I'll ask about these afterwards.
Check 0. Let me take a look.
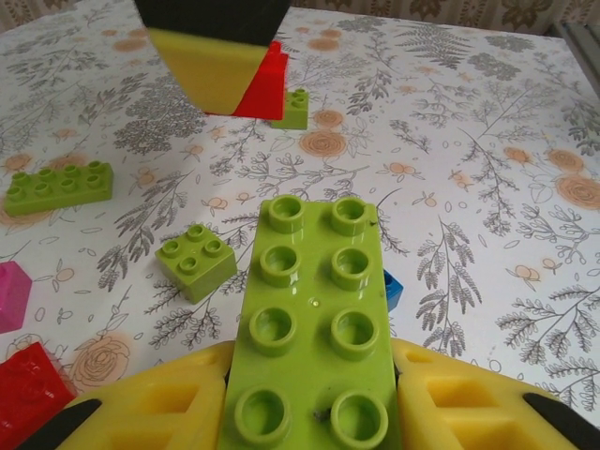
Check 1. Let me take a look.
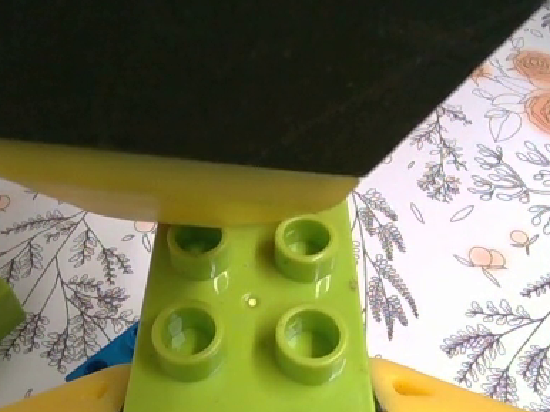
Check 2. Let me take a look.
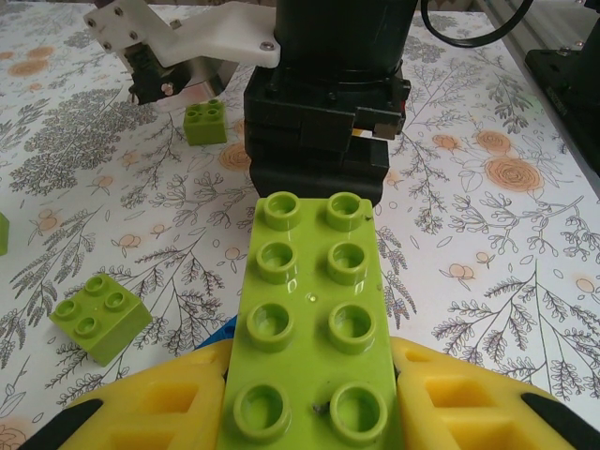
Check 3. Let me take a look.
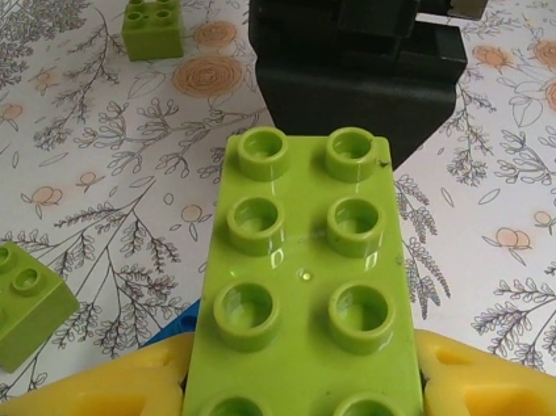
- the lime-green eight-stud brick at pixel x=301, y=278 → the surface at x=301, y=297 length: 3 mm
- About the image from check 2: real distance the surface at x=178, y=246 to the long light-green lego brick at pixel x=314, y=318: 172 mm
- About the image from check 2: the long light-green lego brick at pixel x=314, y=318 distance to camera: 75 mm
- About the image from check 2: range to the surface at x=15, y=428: 159 mm
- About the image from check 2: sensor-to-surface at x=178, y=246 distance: 227 mm
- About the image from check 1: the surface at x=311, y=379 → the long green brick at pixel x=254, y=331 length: 10 mm
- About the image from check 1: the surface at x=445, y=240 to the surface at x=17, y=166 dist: 200 mm
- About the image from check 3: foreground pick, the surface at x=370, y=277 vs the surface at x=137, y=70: The surface at x=370, y=277
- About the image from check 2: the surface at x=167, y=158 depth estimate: 286 mm
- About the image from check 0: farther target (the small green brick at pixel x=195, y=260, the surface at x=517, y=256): The surface at x=517, y=256
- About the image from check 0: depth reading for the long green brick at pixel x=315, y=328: 74 mm
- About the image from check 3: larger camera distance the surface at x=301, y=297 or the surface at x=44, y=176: The surface at x=44, y=176
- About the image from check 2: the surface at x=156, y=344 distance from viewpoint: 184 mm
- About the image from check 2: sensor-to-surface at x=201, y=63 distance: 161 mm
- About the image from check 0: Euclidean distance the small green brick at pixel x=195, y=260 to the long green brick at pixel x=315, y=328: 130 mm
